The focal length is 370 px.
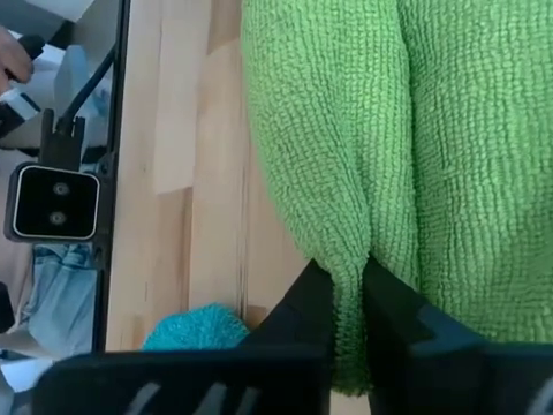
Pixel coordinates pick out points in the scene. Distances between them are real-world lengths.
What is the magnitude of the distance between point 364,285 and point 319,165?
0.114 ft

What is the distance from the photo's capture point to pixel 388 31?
11.0 centimetres

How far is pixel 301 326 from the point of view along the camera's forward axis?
6.5cm

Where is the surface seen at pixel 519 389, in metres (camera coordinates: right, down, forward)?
(0.023, 0.017, 0.034)

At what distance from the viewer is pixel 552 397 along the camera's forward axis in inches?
1.33

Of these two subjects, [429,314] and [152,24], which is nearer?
[429,314]

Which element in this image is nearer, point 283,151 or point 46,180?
point 283,151

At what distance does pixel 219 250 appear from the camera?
0.498 feet

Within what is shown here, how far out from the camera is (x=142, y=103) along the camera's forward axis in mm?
208

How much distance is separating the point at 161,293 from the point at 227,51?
113 mm

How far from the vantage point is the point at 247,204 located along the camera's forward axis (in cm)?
14.3

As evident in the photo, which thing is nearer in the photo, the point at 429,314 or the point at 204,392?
the point at 204,392

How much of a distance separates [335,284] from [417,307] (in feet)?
0.07

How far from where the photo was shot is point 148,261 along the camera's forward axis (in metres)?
0.19

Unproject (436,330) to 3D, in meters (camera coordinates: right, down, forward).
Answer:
(0.027, 0.021, 0.061)

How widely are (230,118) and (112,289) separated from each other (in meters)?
0.12

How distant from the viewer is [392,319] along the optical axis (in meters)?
0.07
